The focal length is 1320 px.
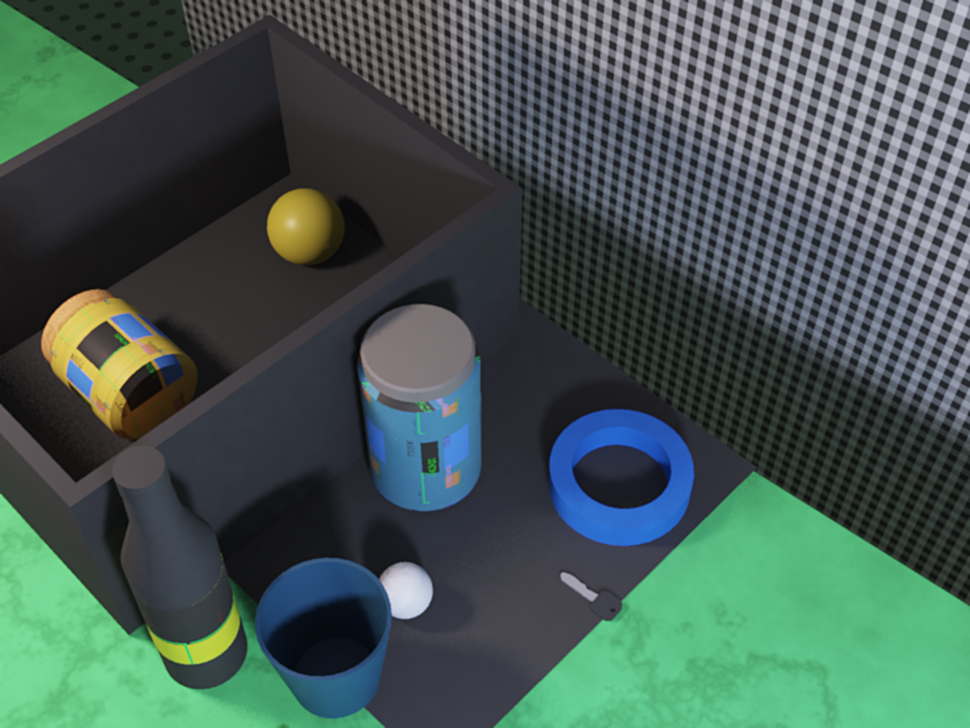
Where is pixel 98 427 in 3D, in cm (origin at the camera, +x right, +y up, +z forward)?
(-31.0, -5.1, 106.1)

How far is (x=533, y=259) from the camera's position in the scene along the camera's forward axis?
163.6 cm

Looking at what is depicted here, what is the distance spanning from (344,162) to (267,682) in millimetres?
458

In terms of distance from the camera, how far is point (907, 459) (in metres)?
1.407

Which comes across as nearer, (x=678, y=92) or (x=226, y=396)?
(x=226, y=396)

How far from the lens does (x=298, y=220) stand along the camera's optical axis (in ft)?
3.680

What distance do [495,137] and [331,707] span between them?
0.822m

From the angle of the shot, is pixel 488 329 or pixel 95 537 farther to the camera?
pixel 488 329

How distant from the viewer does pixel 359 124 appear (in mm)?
1094

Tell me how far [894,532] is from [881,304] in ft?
1.091

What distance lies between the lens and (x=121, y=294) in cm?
115.1

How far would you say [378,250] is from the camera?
1183 millimetres

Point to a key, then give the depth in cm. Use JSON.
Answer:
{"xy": [598, 601], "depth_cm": 96.2}

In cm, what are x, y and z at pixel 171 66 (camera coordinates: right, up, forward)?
(-55.0, 52.2, 232.7)

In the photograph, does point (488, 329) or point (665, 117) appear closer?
point (488, 329)

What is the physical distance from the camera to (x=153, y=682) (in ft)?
3.042

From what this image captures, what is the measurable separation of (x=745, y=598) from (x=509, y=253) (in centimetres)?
31.7

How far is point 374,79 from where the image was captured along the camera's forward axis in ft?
5.323
